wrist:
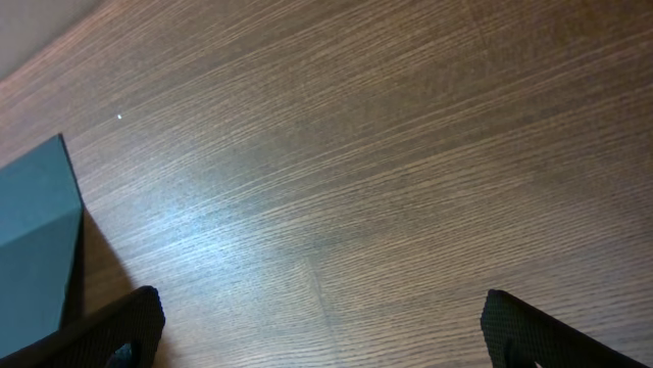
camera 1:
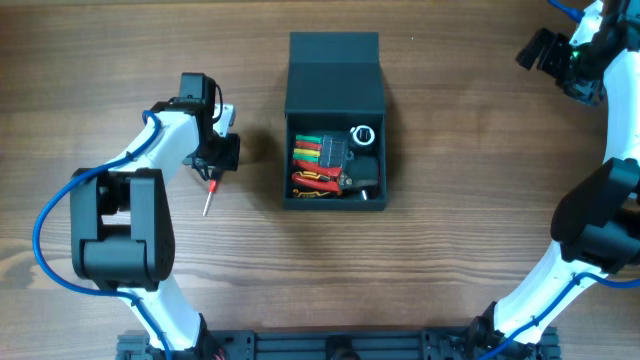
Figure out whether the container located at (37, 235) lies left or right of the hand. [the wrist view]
left
